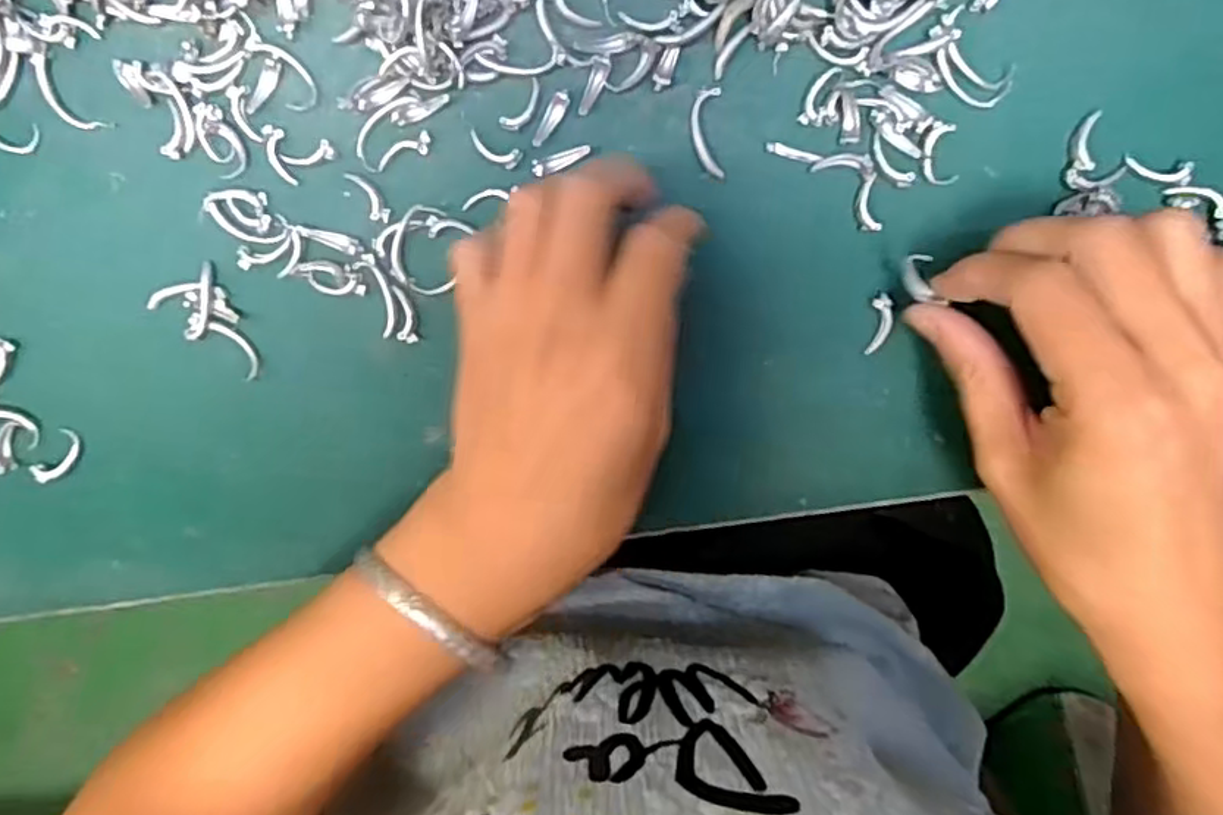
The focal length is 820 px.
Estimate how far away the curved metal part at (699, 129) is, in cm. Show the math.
Edge pixels: (711, 86), (715, 179)
Actual size ≈ 3.1 cm
Apparent size = √((715 − 711)² + (179 − 86)²) = 93 px
Distance from the camera = focal length × actual size / apparent size = 820 × 3.1 / 93 = 27.3 cm
